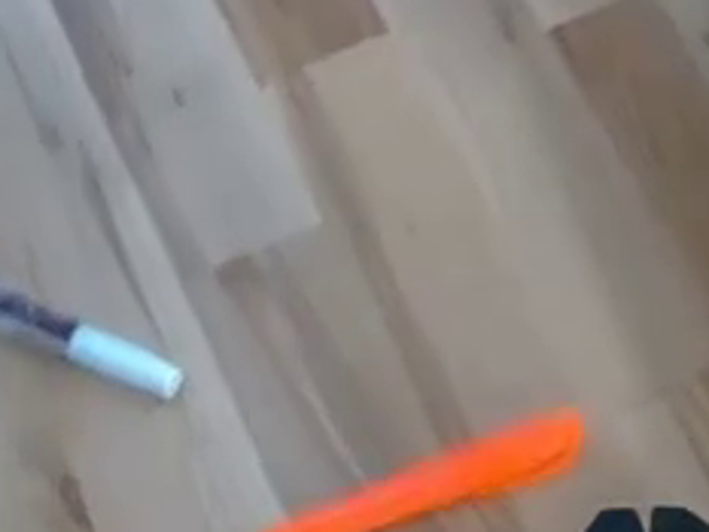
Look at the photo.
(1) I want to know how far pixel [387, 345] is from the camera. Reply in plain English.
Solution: By my estimate, pixel [387, 345] is 27.5 cm from the camera.
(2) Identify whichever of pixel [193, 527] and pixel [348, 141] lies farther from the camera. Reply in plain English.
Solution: Of pixel [193, 527] and pixel [348, 141], the one with the larger depth is pixel [348, 141].
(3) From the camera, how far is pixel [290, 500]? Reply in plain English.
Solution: The range from the camera to pixel [290, 500] is 26.0 cm.
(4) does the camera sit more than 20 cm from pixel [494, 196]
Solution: Yep
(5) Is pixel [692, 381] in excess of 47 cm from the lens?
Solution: Nope
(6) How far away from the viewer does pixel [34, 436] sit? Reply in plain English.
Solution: The camera is separated from pixel [34, 436] by 27.3 cm.
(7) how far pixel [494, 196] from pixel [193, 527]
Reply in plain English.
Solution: Between pixel [494, 196] and pixel [193, 527], the distance is 12.4 cm.
